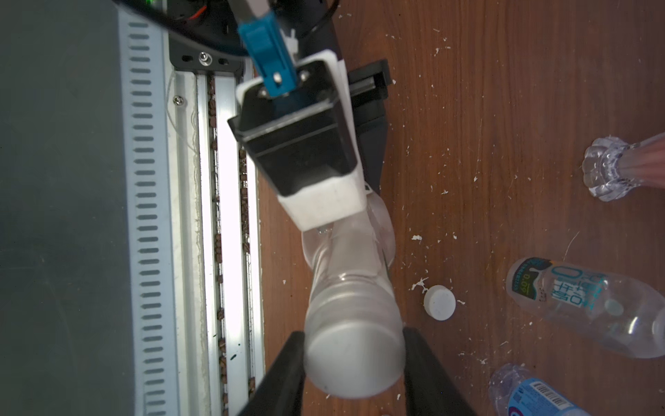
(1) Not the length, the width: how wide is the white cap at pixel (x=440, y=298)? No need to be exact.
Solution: 5cm
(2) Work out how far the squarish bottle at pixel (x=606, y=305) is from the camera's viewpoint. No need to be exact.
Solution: 23cm
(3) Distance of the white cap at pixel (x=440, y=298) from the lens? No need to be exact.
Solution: 31cm
